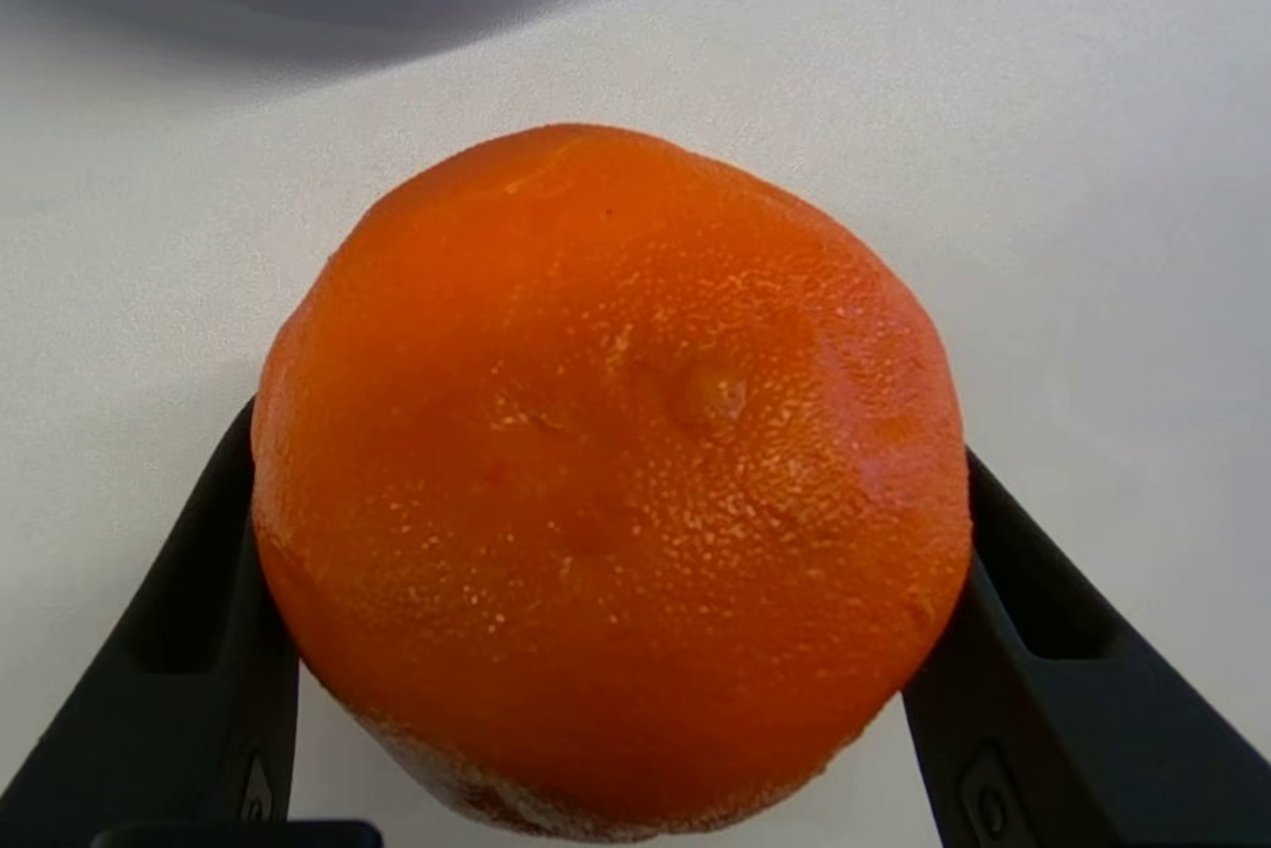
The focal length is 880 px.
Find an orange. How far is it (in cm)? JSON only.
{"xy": [610, 509], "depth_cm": 6.4}
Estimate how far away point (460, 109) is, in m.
0.14
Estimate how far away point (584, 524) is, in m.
0.06
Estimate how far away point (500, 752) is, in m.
0.07
